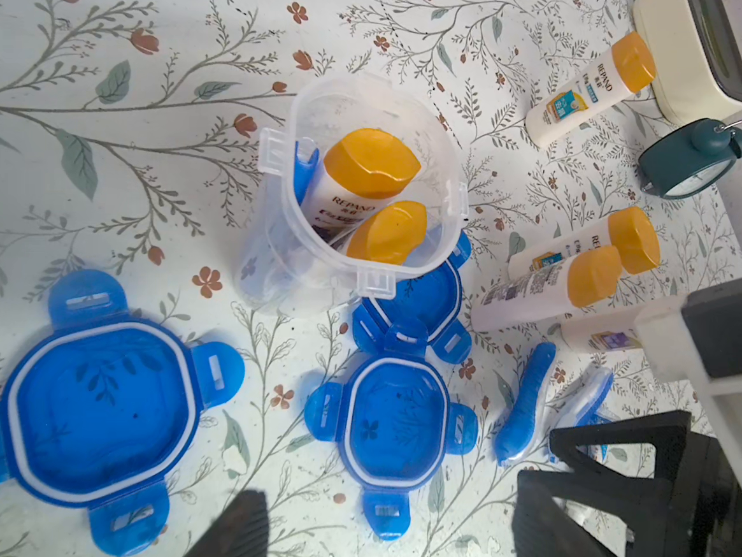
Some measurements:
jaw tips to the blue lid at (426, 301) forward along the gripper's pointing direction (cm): 21
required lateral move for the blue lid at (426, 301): right
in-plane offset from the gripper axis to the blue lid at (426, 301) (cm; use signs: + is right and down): 2, 8
